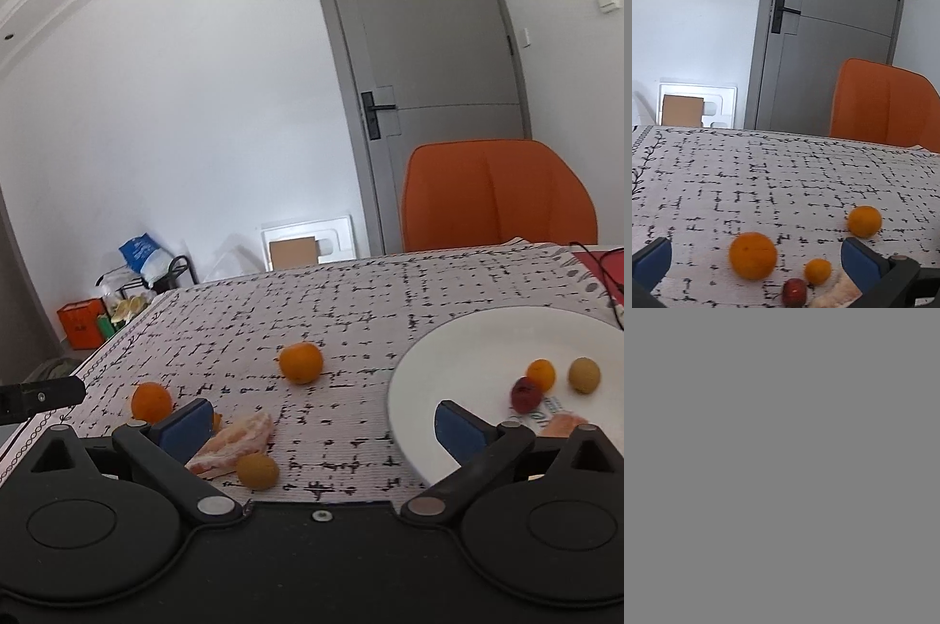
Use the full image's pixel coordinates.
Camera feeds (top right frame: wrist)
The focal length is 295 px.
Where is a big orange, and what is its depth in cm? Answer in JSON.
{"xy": [753, 255], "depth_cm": 23.5}
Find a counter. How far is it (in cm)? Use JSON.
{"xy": [720, 176], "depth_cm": 38.9}
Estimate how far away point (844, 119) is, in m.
0.73
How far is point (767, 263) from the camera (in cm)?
23.6
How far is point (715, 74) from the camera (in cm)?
163.7
